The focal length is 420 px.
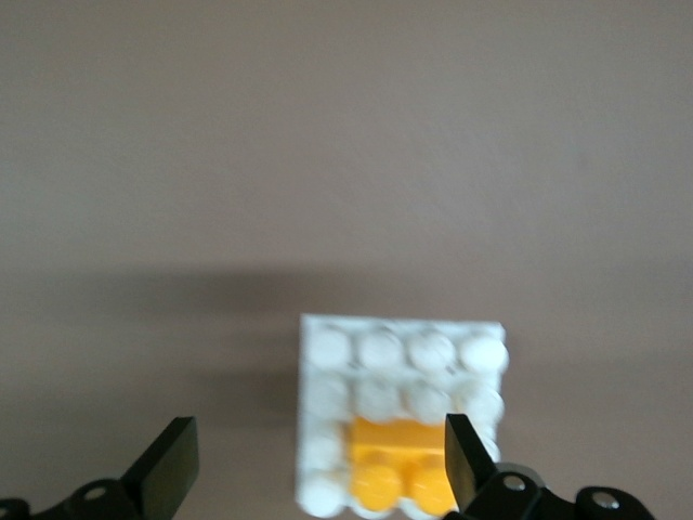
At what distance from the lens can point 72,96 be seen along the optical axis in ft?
0.86

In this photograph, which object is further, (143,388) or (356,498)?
(143,388)

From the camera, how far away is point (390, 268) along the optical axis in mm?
276

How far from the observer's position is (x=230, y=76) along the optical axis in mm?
264

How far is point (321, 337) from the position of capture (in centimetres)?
27.2

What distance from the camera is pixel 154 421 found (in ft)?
0.93

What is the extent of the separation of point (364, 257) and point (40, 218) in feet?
0.70

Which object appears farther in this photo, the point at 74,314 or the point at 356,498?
the point at 74,314

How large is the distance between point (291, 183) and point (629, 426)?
0.28 m

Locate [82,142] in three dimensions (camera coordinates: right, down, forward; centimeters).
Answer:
(-17.1, -7.8, 26.6)

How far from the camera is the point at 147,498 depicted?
114 millimetres

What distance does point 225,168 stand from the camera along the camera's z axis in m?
0.27

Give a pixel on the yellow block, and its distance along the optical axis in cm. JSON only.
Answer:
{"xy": [402, 468], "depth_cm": 23.3}

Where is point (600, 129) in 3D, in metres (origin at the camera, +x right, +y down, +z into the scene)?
(0.162, -0.088, 0.269)

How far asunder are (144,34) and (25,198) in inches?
5.15

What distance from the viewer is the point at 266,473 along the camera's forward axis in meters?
0.29

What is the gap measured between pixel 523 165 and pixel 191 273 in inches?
8.97
